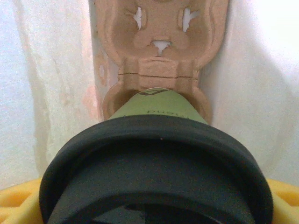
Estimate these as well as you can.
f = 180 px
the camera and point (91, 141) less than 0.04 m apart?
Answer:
No
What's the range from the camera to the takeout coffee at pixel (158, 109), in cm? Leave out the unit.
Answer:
8.6
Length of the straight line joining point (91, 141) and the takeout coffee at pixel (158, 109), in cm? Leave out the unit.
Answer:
3.9
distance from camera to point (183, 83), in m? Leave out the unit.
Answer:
0.159
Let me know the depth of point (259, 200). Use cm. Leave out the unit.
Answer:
6.2
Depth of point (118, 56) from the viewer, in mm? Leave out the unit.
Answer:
152
